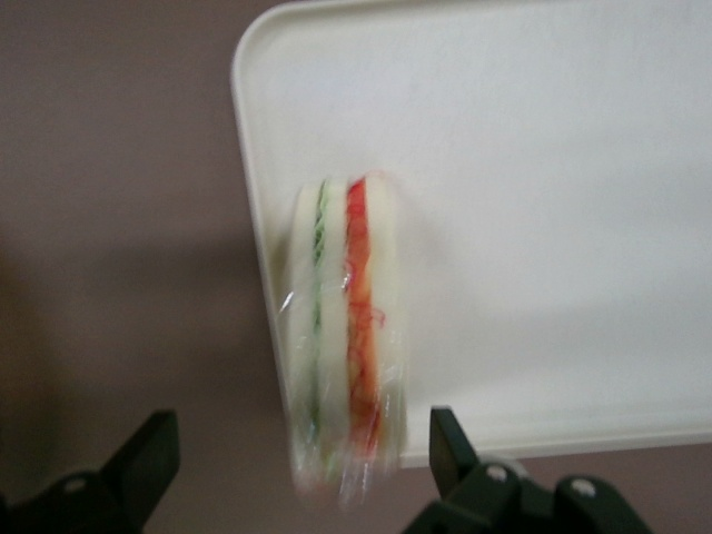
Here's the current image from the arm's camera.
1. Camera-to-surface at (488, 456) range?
Close to 286 mm.
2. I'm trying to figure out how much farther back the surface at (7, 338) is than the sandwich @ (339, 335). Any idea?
85 mm, approximately.
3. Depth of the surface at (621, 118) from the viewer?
The surface at (621, 118) sits about 234 mm away.
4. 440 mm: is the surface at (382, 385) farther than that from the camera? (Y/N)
N.
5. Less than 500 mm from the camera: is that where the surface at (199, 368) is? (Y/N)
Y.
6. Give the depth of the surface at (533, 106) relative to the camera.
It's roughly 233 mm from the lens.
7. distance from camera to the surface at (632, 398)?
I'd say 280 mm.
